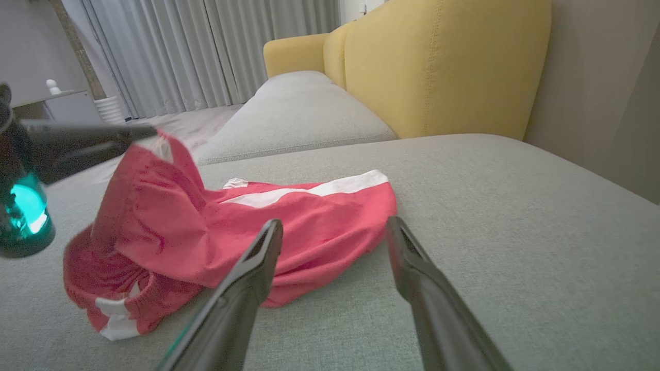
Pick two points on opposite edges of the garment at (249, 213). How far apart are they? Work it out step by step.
Actual size ≈ 27.9 cm
Edge pixels: (65, 252), (389, 184)
Apparent size = √((389 − 65)² + (252 − 184)²) = 331 px
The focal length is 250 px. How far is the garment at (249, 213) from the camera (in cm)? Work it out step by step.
Distance from the camera = focal length × actual size ÷ apparent size = 250 × 27.9 ÷ 331 = 21.1 cm
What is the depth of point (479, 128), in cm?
61.5
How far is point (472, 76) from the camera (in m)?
0.56
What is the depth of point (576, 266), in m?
0.20
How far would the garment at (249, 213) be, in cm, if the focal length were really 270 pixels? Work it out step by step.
Distance from the camera = focal length × actual size ÷ apparent size = 270 × 27.9 ÷ 331 = 22.8 cm
